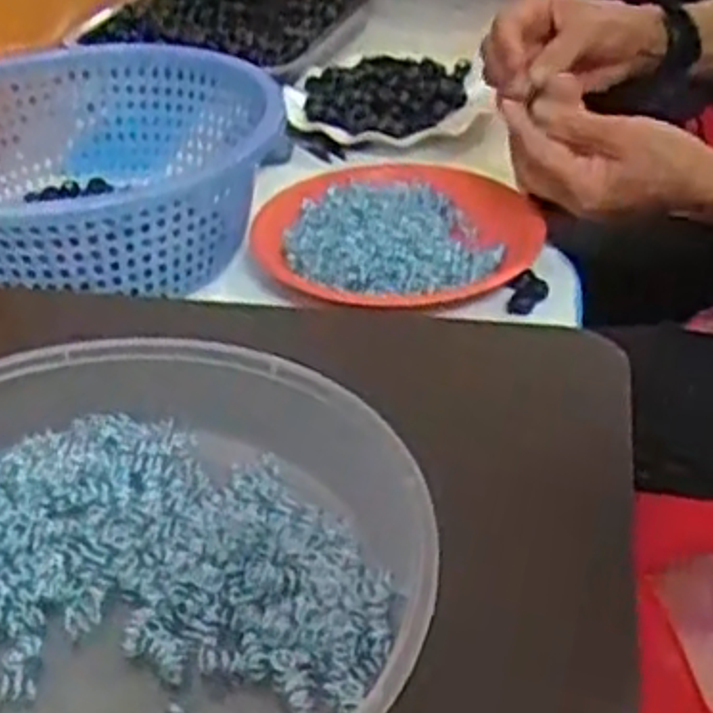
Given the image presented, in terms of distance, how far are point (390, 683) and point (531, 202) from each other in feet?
1.838

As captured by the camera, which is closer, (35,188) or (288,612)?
(288,612)

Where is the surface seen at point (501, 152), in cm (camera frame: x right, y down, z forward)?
(11.1, -15.7, 87.5)

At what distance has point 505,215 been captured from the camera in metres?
0.843

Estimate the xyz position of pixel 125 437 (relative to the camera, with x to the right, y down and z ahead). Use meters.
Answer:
(-0.094, 0.033, 0.461)

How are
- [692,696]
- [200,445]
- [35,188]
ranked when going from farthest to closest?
[692,696], [35,188], [200,445]

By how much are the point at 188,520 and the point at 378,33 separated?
95.3 centimetres

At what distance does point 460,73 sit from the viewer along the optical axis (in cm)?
106.4

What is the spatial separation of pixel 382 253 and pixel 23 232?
0.232 m

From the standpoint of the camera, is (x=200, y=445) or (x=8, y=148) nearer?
(x=200, y=445)

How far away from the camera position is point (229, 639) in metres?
0.373

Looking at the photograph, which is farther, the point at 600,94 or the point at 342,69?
the point at 342,69

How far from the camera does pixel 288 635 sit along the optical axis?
37.1cm

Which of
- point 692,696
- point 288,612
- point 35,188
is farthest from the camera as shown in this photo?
point 692,696

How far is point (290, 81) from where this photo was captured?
1.086m

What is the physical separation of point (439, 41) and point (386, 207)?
462 mm

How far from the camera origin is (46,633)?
382 millimetres

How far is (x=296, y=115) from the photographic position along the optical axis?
998mm

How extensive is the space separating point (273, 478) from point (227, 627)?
3.04 inches

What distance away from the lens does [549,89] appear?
0.777m

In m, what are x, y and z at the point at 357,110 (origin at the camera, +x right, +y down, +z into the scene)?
(0.001, -0.220, 1.010)

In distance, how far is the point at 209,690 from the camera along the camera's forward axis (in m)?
0.367

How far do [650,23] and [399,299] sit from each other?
29.9 cm
